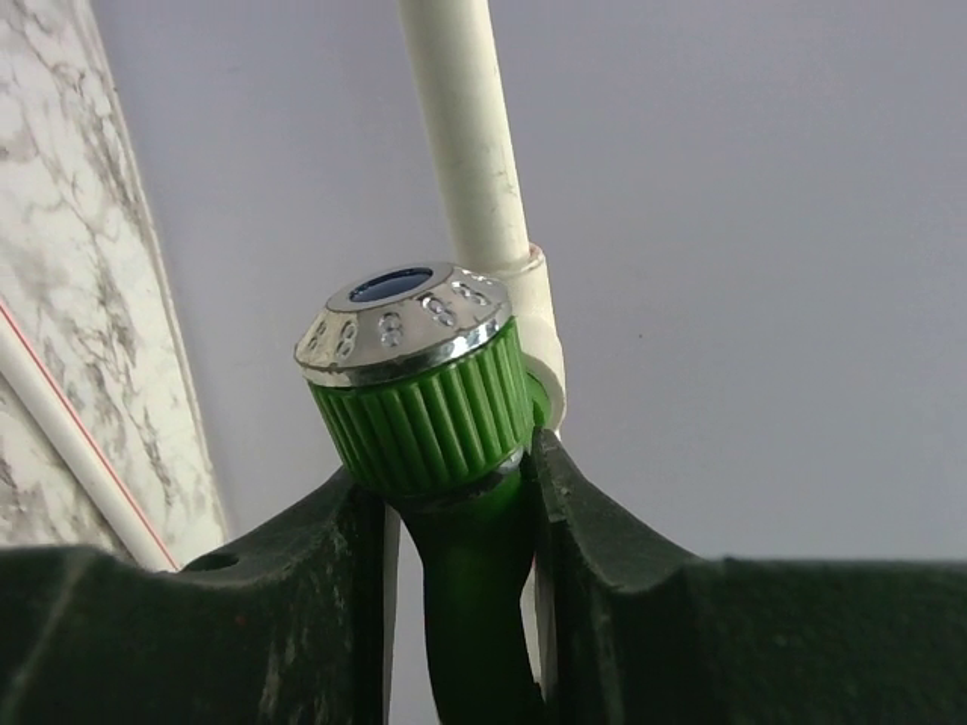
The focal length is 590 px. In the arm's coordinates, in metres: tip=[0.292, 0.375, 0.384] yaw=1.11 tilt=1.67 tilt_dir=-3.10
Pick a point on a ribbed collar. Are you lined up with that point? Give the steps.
Ribbed collar: at (428, 420)
Spot straight below the gripper: left of the image
Error right in the image ~ -0.030 m (measured in the arm's xy plane; from this camera angle, the point appears right of the landing spot)
Error up in the image ~ -0.048 m
Image right, in the arm's axes = (cos(yaw), sin(yaw)) = (cos(1.11), sin(1.11)) = (0.445, 0.896)
Image up, in the arm's axes = (-sin(yaw), cos(yaw)) = (-0.896, 0.445)
Move = error right * image right + error up * image up = -0.030 * (0.445, 0.896) + (-0.048) * (-0.896, 0.445) = (0.030, -0.048) m
Target = tip + move = (0.292, 0.375) + (0.030, -0.048) = (0.322, 0.327) m
Length of the move = sqrt(0.030**2 + (-0.048)**2) = 0.057 m
Lined up (within 0.02 m)? 0.057 >= 0.02, so no
